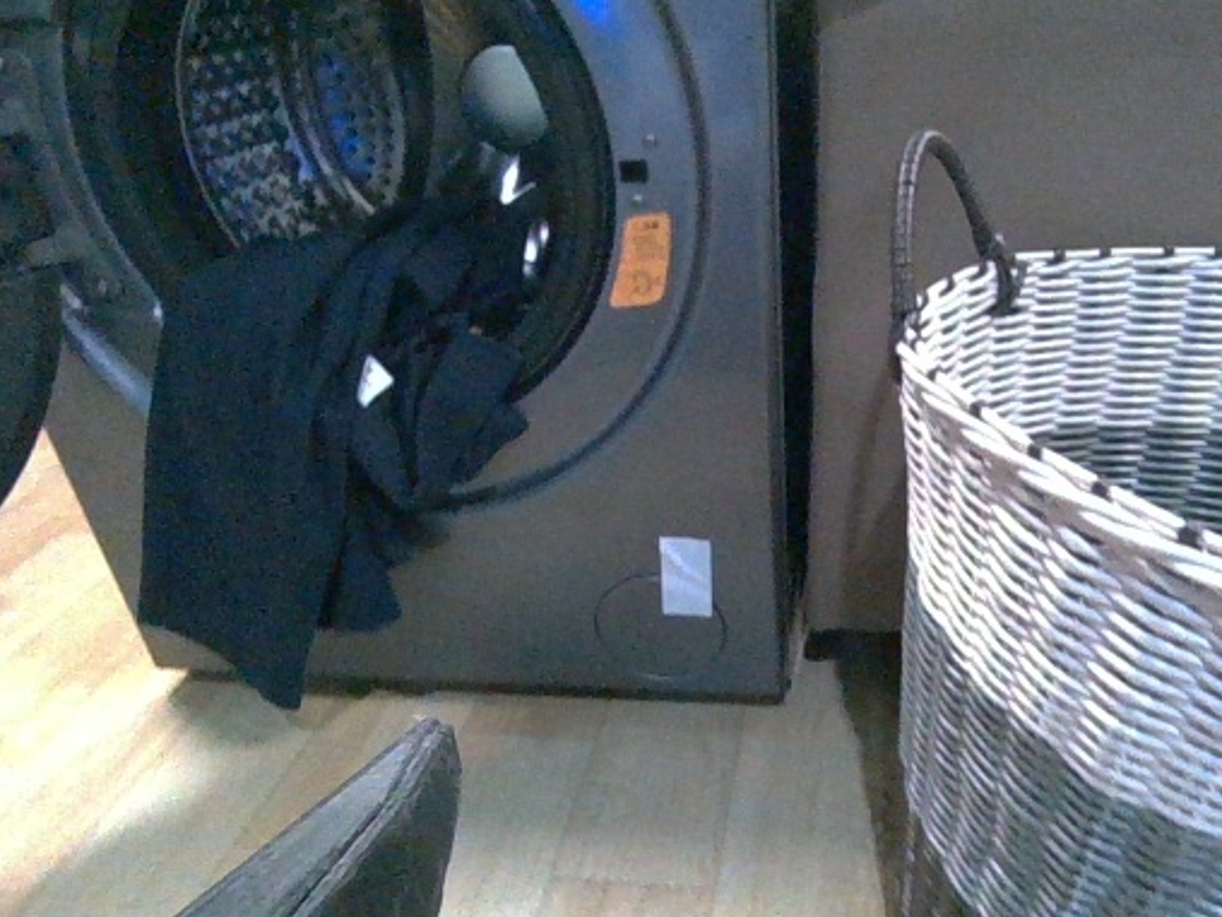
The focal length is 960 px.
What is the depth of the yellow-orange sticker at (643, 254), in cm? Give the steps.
Physical size ≈ 5.8 cm
Edges: (637, 307), (648, 216)
Apparent size = √((648 - 637)² + (307 - 216)²) = 92 px
Distance from the camera = focal length · physical size / apparent size = 960 · 5.8 / 92 = 60.5 cm
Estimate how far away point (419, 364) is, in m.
0.651
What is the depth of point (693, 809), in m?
0.753
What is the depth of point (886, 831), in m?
0.734
